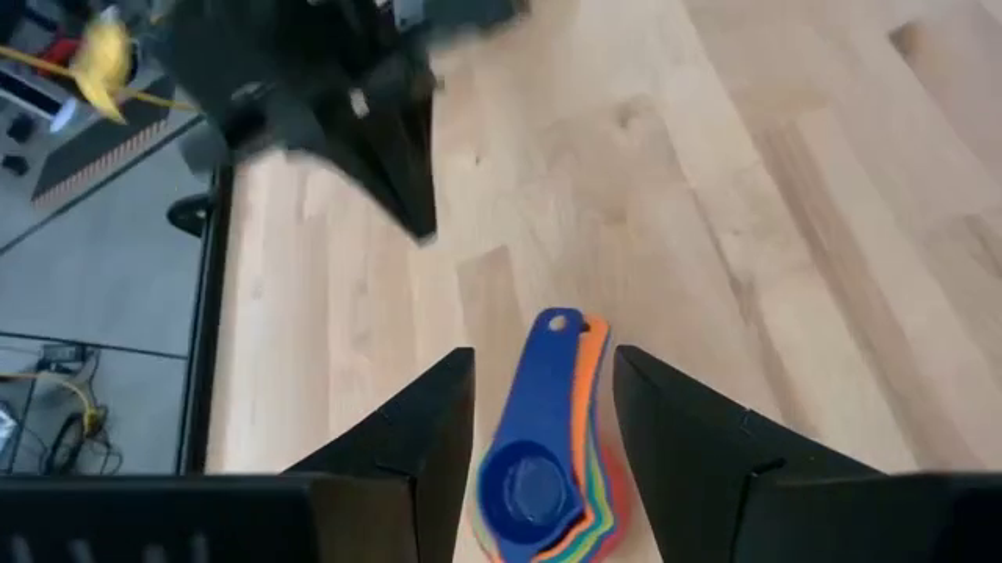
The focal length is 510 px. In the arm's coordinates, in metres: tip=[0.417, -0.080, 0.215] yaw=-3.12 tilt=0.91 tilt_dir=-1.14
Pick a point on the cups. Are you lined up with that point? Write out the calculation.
Cups: pixel (539, 468)
Where the gripper would land, going straight down: (700, 473)
Error right in the picture ≈ -0.072 m
Error up in the picture ≈ 0.002 m
Picture right, in the arm's axes = (cos(yaw), sin(yaw)) = (cos(-3.12), sin(-3.12)) = (-1.000, -0.022)
Picture up, in the arm's axes = (-sin(yaw), cos(yaw)) = (0.022, -1.000)
Move = error right · picture right + error up · picture up = -0.072 · (-1.000, -0.022) + 0.002 · (0.022, -1.000) = (0.072, 0.000) m
New position = tip + move = (0.417, -0.080) + (0.072, 0.000) = (0.489, -0.080) m
Distance to move = √(0.072² + 0.000²) = 0.072 m
Lined up (within 0.02 m)? 0.072 ≥ 0.02, so no
